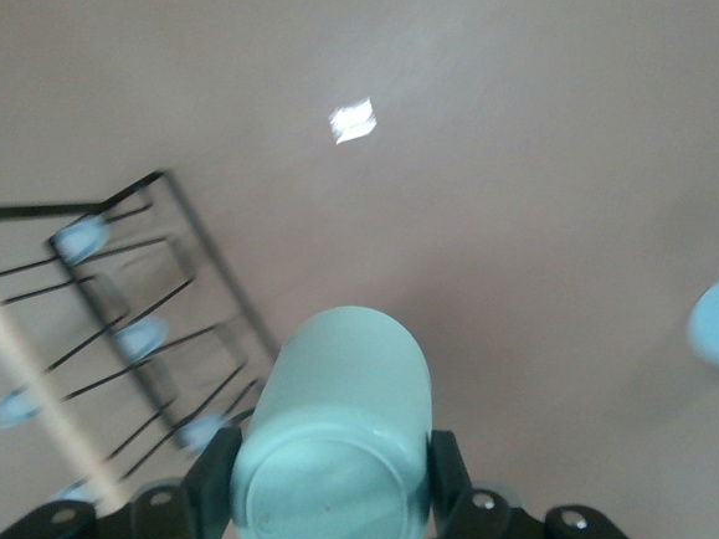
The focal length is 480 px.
Estimate how far from the lens the mint cup at (338, 443) is. Roughly is fine. Tell me briefly.
Around 120 millimetres.

Estimate how far from the lens the spot at pixel (41, 261) is. Roughly is fine. Tell me briefly.
Around 447 millimetres.

Estimate how far from the lens the spot at pixel (323, 164) is. Roughly is fine. Tell me briefly.
Around 409 millimetres.

Estimate how far from the lens the spot at pixel (119, 224) is. Roughly is fine. Tell me briefly.
Around 435 millimetres.

Estimate how far from the lens the spot at pixel (287, 247) is. Roughly is fine. Tell me briefly.
Around 424 millimetres.

Estimate how far from the lens the spot at pixel (420, 482) is. Roughly is fine. Tell me briefly.
Around 122 millimetres.

Estimate depth: the spot at pixel (551, 394). Roughly is fine. Tell me briefly.
423 millimetres from the camera.

